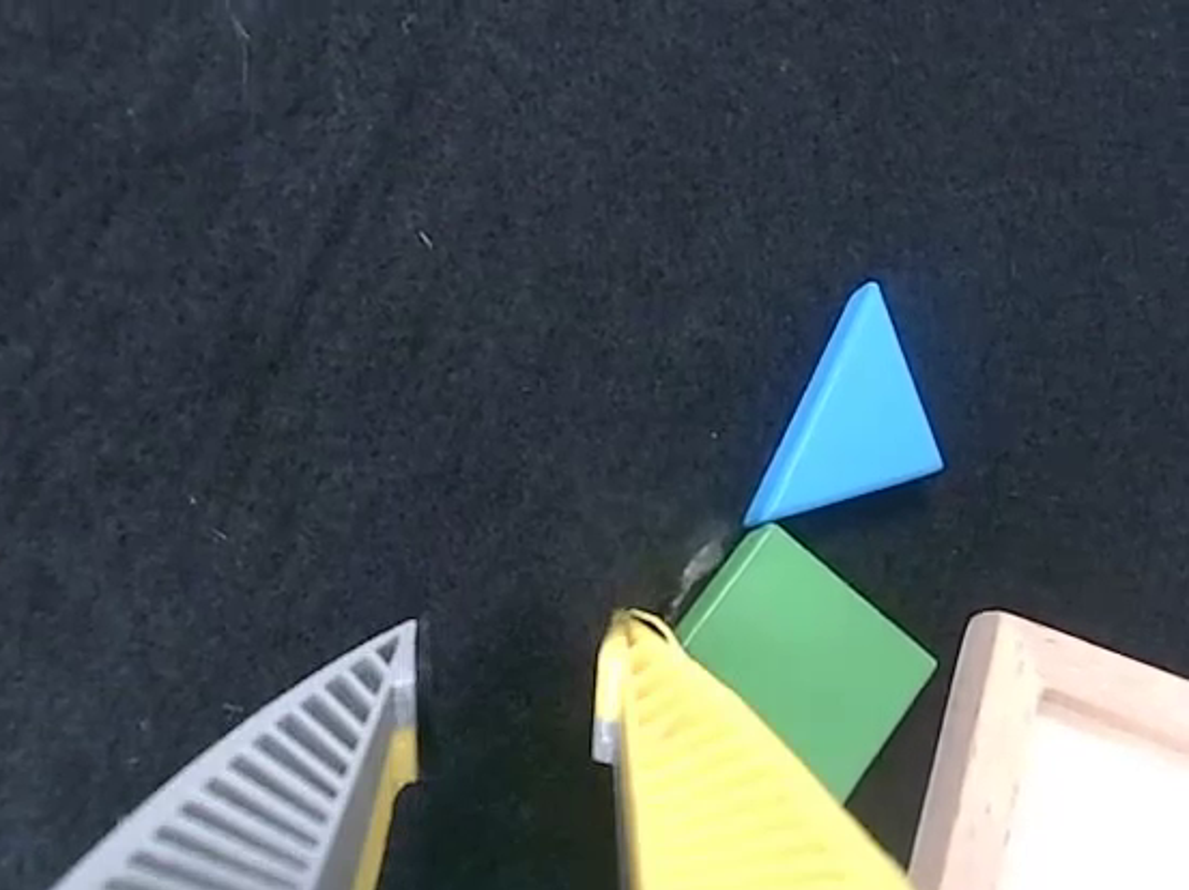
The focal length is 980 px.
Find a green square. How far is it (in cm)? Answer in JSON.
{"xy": [781, 628], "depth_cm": 14.8}
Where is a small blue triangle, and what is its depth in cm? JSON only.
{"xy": [856, 439], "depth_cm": 15.5}
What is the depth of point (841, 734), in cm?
14.7
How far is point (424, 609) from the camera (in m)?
0.149
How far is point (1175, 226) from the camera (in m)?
0.177
